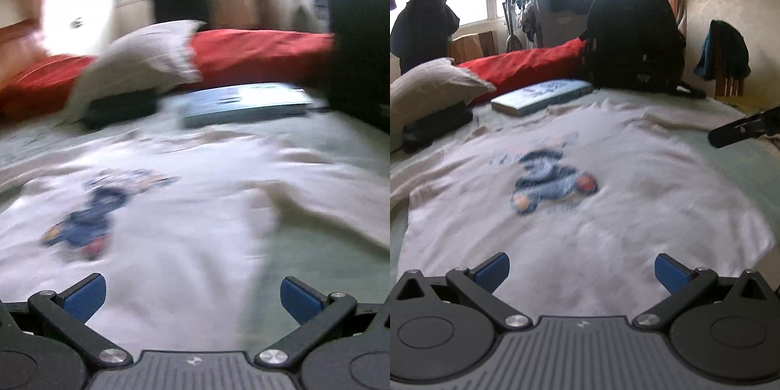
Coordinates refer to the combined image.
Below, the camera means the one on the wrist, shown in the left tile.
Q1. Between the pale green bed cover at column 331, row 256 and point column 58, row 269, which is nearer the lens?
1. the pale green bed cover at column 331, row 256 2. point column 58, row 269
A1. 1. the pale green bed cover at column 331, row 256

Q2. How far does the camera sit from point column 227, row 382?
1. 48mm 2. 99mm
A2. 1. 48mm

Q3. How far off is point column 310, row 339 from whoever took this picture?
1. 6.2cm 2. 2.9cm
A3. 1. 6.2cm

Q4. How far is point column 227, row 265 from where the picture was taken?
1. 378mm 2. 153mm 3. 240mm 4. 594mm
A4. 3. 240mm

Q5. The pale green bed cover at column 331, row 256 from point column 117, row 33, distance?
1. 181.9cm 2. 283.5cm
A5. 2. 283.5cm

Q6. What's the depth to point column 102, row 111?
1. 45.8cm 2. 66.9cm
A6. 2. 66.9cm

